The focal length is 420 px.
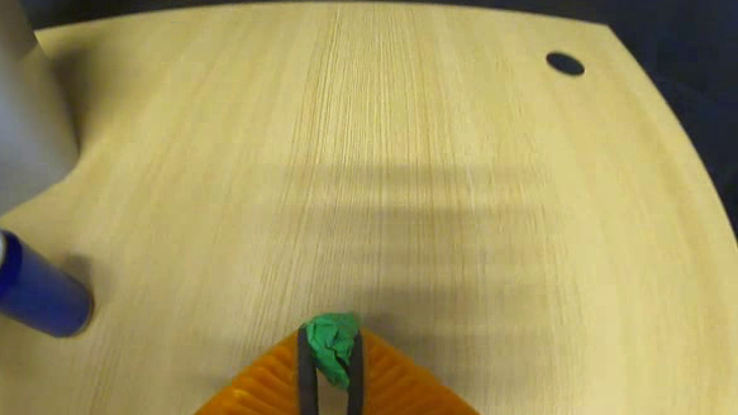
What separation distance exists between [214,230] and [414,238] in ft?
0.426

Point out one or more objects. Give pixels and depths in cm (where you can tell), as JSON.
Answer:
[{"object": "small crumpled green paper ball", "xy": [331, 340], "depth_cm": 13.8}, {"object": "pale wood-grain counter", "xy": [389, 179], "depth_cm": 27.7}, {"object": "blue metal pop can", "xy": [22, 296]}]

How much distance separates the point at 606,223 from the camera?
26.6 cm

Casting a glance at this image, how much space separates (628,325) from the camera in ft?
0.736

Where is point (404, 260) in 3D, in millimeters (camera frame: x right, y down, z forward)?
(22, 37, 247)

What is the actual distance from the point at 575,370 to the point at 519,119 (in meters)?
0.223

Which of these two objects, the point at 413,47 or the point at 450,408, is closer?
the point at 450,408

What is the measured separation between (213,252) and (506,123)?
9.79 inches

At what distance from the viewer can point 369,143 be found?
0.960 feet

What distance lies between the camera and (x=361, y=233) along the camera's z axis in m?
0.255

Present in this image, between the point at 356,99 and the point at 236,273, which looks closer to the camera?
the point at 236,273

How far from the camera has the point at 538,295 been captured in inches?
9.31

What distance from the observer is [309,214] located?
26.0 centimetres

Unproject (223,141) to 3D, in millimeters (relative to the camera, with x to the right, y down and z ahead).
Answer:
(-111, -57, 289)

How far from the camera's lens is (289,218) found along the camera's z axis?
0.258 m

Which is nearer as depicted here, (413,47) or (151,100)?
(151,100)

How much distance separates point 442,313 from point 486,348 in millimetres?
37

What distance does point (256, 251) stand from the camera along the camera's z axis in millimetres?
244
